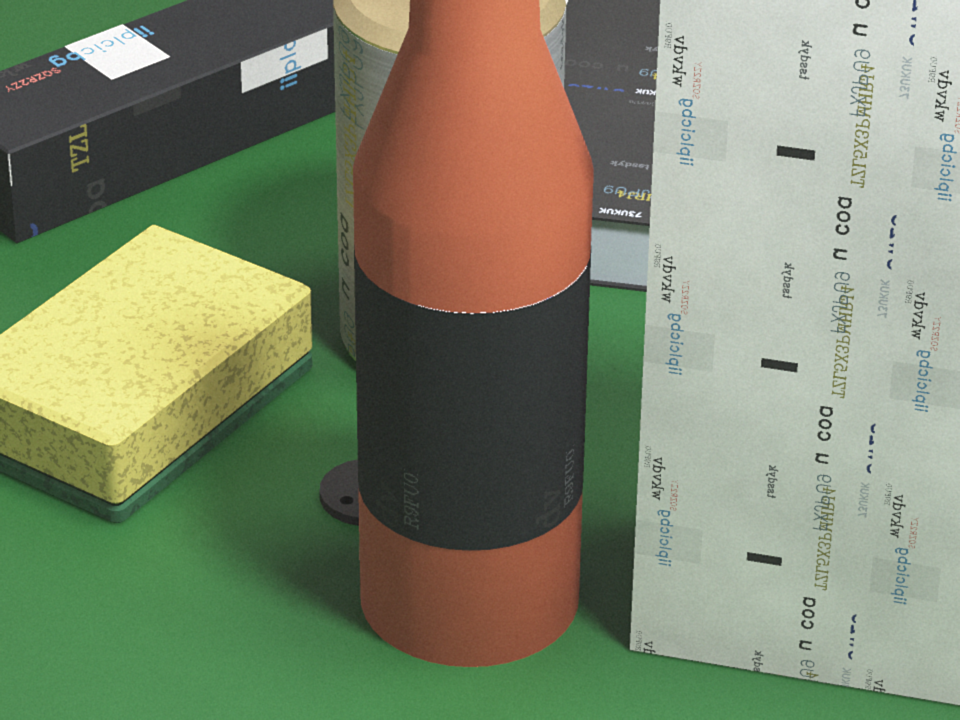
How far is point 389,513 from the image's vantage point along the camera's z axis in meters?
0.834

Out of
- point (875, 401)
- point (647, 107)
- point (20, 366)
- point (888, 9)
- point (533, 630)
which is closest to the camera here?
point (888, 9)

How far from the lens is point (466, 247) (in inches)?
30.51

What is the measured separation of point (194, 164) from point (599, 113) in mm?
134

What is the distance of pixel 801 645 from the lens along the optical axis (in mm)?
843

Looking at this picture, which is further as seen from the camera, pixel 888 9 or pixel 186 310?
pixel 186 310

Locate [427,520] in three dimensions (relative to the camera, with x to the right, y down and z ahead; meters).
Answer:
(-0.014, 0.041, 0.827)

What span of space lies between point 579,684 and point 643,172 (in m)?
0.216

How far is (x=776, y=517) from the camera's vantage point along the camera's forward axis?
82.1 cm

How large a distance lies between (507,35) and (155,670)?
0.206 metres

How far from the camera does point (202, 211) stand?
3.389ft

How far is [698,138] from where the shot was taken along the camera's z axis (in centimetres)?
76.1

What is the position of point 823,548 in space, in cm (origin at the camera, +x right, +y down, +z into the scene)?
(8.8, 4.8, 82.3)

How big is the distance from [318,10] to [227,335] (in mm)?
183

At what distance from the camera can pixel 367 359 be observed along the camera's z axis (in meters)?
0.814

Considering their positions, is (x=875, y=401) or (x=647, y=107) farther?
(x=647, y=107)

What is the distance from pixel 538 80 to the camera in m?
0.770
